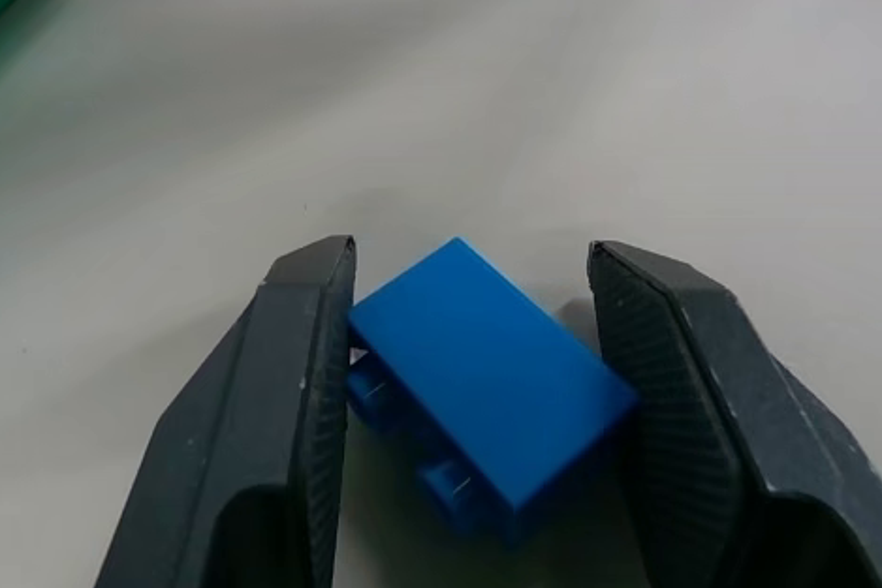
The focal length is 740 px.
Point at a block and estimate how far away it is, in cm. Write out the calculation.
Pixel: (491, 378)
Edges: (367, 297), (564, 474)
Span in pixels = √((564 - 367)² + (474 - 297)²) = 265 px
Real span ≈ 3.3 cm
Distance = focal length × real span / span in pixels = 740 × 3.3 / 265 = 9.2 cm
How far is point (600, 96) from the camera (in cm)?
13.8
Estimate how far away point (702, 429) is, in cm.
6.8
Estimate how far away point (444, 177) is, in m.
0.127
